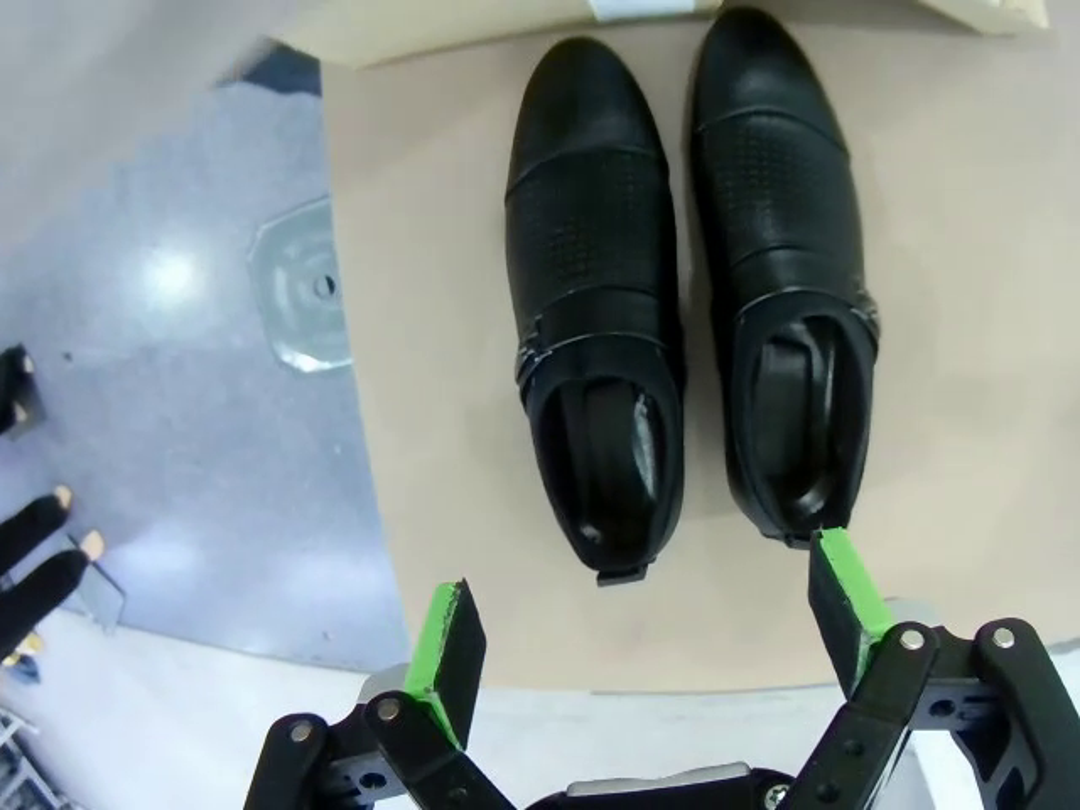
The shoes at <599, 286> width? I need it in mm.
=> Close to 78 mm.
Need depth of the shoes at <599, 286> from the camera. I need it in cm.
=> Roughly 26.2 cm from the viewpoint.
